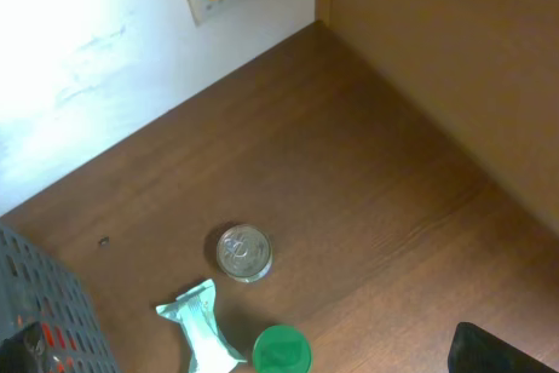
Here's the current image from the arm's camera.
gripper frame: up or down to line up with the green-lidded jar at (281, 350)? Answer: down
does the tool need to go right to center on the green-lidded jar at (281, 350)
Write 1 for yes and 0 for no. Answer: 1
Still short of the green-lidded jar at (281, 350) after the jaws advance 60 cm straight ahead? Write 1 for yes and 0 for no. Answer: 0
